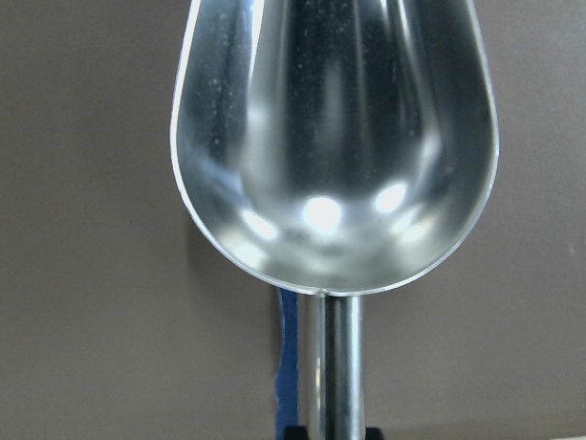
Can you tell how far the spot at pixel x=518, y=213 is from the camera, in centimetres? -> approximately 18.7 cm
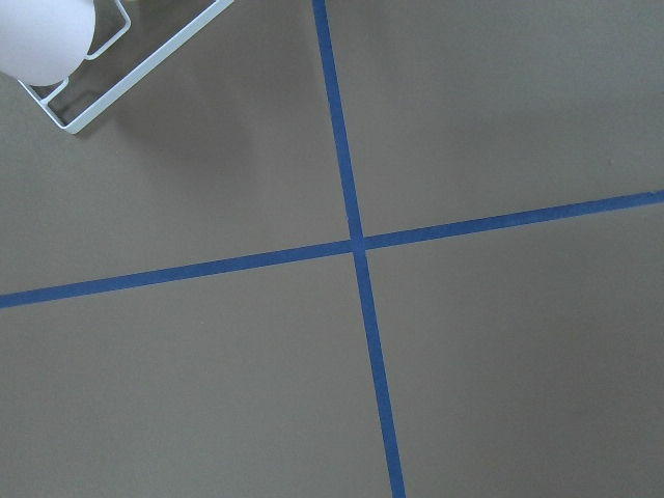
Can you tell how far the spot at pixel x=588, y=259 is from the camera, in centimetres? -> approximately 36.8 cm
